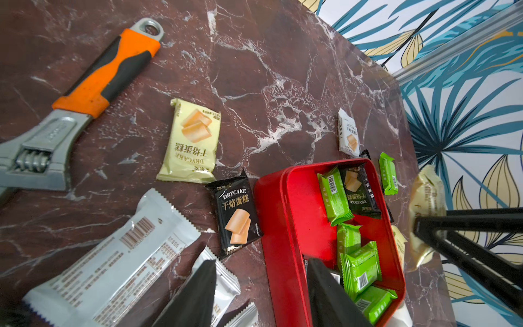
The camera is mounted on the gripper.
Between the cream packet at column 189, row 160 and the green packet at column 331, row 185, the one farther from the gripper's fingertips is the green packet.
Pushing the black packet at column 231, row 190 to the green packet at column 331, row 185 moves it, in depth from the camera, farther
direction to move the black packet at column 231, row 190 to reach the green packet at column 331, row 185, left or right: right
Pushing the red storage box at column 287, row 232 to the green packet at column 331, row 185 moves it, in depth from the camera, farther
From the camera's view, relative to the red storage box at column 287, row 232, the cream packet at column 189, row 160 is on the left.
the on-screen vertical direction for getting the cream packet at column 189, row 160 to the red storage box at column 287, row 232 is down
